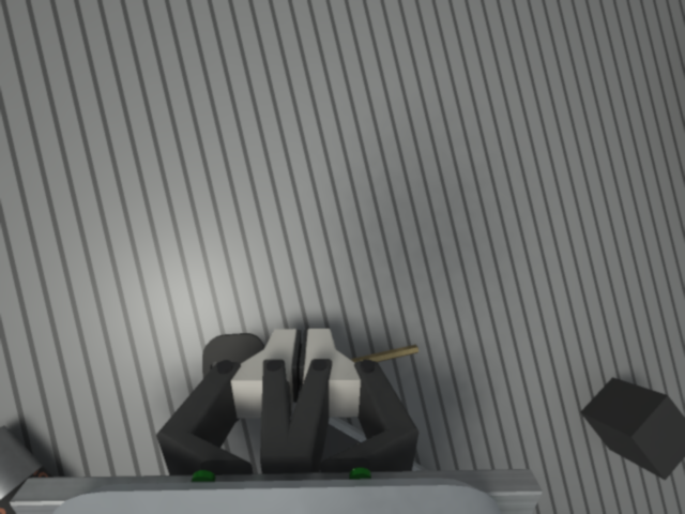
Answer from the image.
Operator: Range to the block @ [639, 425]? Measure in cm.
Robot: 14.2cm
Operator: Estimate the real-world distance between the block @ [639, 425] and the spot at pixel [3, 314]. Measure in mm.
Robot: 258mm
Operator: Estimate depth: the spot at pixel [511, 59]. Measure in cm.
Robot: 16.8cm
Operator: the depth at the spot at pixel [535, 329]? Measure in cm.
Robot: 16.3cm
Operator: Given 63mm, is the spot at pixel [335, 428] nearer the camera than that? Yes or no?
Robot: no
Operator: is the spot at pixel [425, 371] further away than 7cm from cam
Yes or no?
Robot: yes
